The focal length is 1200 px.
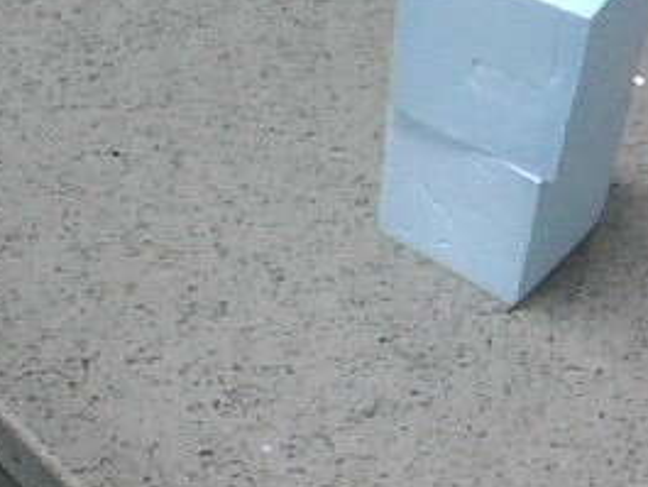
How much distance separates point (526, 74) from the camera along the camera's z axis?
0.352 m

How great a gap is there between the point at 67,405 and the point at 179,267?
2.65 inches

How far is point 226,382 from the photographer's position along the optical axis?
38.6cm

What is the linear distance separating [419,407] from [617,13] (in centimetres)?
13.3

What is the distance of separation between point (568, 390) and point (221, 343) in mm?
115

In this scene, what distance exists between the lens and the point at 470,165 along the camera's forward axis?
38.8 centimetres

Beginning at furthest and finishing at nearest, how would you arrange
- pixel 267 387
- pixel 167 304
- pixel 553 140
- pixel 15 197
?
pixel 15 197
pixel 167 304
pixel 267 387
pixel 553 140

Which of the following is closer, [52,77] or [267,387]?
[267,387]

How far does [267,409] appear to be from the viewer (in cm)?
37.8

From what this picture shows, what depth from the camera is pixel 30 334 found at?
0.399 metres

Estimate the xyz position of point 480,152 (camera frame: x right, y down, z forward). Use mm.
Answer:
(50, -29, 382)

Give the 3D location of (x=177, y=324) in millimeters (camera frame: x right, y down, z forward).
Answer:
(-49, 27, 403)

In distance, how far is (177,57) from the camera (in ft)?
1.664

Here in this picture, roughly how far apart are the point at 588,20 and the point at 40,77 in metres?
0.246

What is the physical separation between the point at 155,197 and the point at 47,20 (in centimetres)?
11.8

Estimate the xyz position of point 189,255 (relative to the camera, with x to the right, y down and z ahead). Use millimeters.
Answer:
(-47, 5, 427)

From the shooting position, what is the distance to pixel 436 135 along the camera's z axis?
1.285ft

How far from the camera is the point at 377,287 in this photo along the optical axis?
0.418 metres

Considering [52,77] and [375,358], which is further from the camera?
[52,77]

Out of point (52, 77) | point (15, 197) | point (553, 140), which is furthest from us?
point (52, 77)

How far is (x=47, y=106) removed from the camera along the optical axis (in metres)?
0.483

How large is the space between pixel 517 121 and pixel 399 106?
4.4 cm

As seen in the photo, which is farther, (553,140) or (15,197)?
(15,197)
